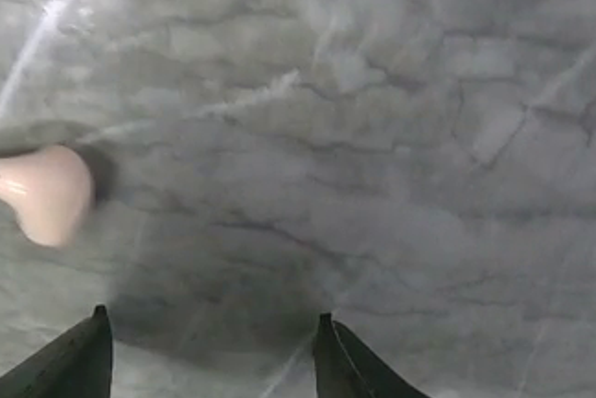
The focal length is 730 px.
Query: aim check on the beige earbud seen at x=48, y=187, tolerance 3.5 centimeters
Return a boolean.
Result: false
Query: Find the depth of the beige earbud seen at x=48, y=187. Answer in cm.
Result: It's 12.3 centimeters away.
